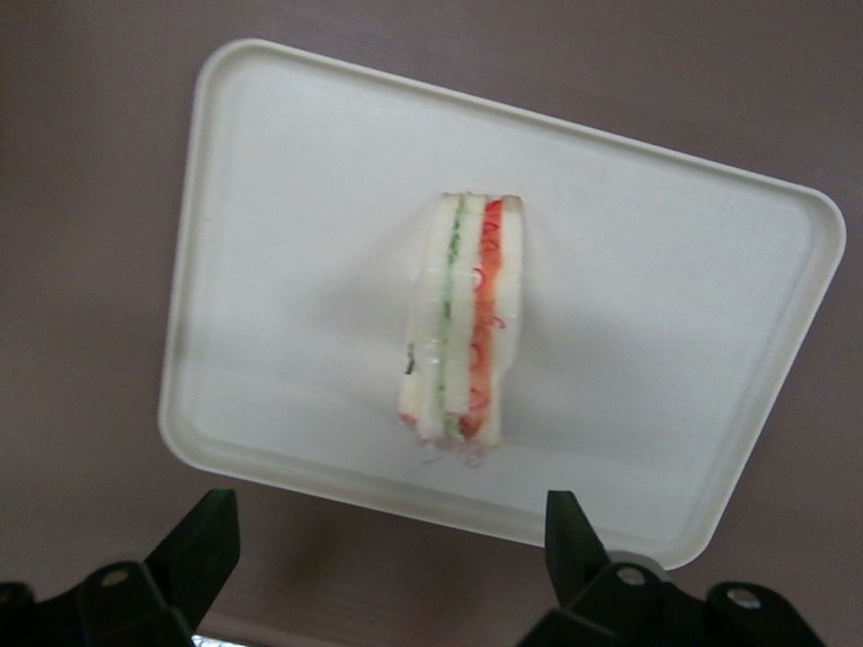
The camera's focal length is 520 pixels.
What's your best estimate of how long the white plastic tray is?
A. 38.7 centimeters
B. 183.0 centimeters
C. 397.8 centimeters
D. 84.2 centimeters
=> A. 38.7 centimeters
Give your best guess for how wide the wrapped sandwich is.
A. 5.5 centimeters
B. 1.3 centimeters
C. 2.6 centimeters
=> A. 5.5 centimeters
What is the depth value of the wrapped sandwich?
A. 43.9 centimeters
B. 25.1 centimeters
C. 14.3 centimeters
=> B. 25.1 centimeters
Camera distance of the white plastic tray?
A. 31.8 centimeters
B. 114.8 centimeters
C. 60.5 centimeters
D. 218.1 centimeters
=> A. 31.8 centimeters
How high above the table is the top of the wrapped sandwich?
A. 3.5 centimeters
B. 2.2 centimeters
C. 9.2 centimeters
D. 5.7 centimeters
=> C. 9.2 centimeters
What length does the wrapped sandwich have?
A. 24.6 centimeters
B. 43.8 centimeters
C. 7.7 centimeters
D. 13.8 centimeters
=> D. 13.8 centimeters
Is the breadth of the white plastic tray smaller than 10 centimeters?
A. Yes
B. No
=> B. No
